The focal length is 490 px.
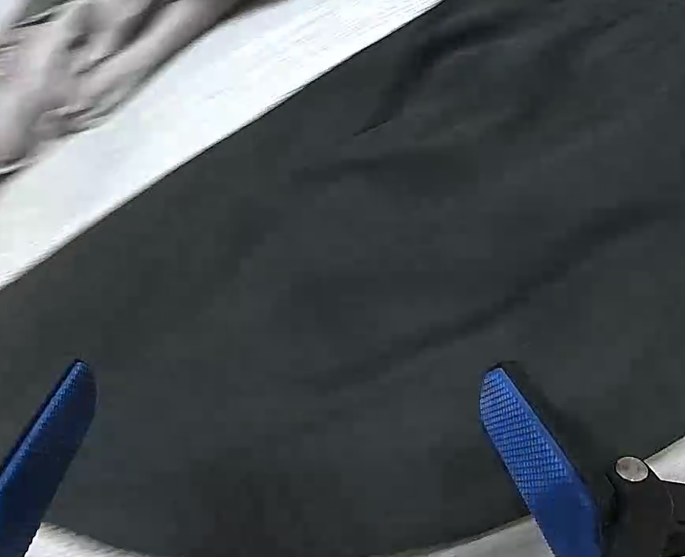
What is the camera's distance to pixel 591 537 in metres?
0.062

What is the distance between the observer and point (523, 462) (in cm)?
9.2

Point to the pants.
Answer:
(462, 227)

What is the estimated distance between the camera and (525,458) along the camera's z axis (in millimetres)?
92

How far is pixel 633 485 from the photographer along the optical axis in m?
0.068

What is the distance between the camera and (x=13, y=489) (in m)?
0.063
